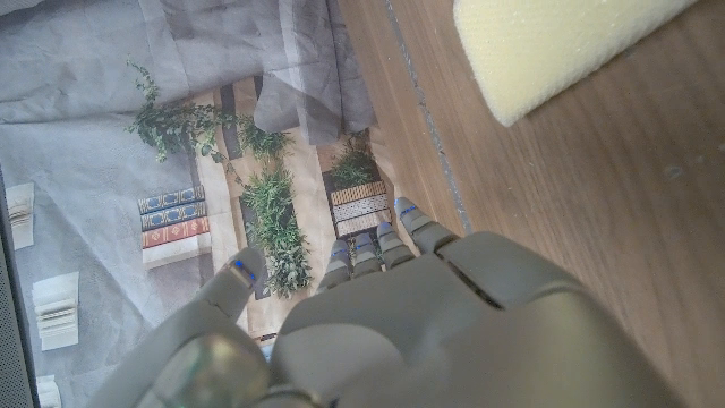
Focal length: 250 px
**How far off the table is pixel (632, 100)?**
Around 0.000 m.

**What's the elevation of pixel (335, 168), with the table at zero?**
Around 0.120 m.

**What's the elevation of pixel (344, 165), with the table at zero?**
Around 0.101 m.

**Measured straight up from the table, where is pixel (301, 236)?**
Around 0.229 m.

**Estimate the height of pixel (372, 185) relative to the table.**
Around 0.056 m.

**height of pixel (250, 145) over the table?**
Around 0.277 m.

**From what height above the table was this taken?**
Around 0.120 m.

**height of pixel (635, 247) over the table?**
Around 0.000 m.

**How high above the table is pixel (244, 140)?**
Around 0.285 m.

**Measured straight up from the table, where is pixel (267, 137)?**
Around 0.238 m.

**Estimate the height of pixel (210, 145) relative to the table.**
Around 0.357 m.

